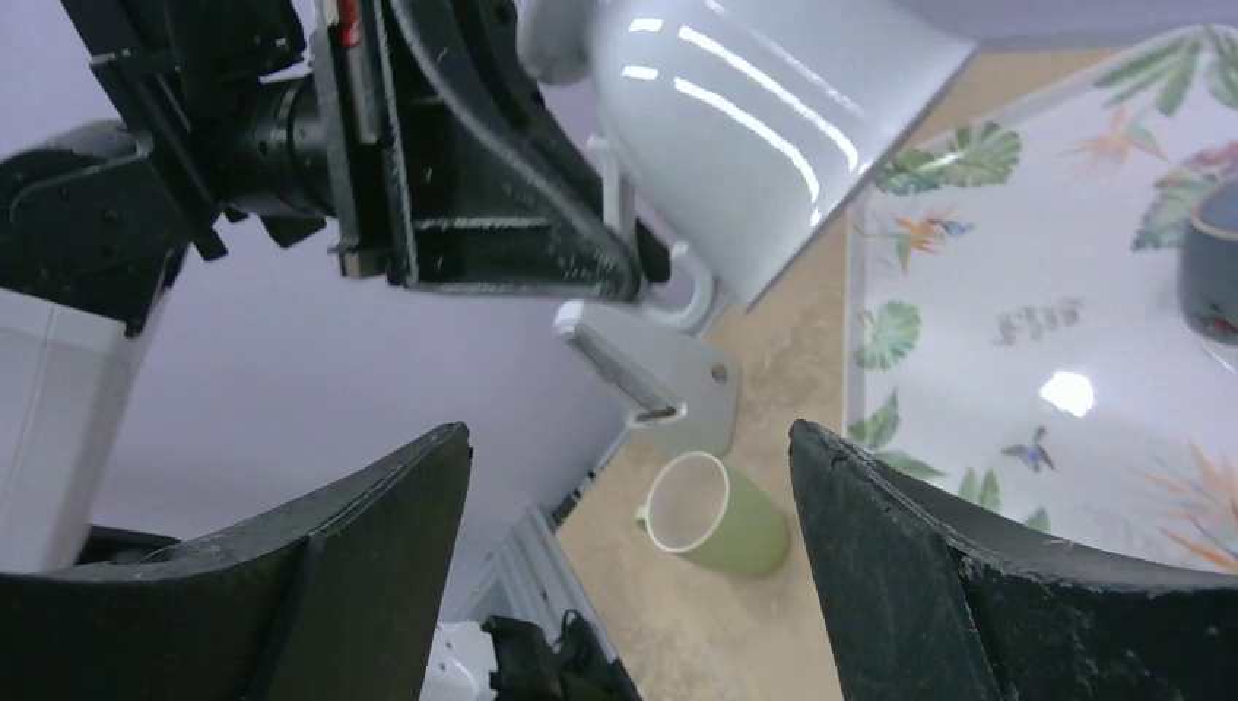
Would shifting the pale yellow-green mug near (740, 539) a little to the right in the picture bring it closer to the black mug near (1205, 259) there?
Yes.

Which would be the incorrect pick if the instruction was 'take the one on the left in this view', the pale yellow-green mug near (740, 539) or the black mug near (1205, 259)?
The black mug.

